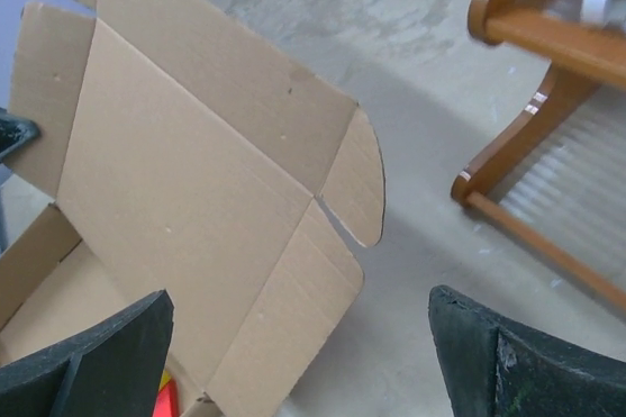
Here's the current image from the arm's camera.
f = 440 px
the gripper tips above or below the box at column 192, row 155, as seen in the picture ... below
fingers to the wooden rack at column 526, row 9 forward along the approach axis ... 15.9 centimetres
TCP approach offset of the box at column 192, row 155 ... 16.3 centimetres
